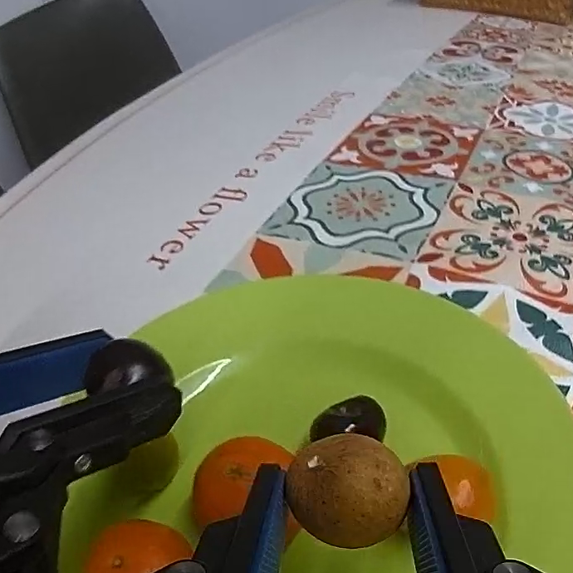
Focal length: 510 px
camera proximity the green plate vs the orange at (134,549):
The orange
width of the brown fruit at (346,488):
2.7 centimeters
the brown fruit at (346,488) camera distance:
10.4 centimeters
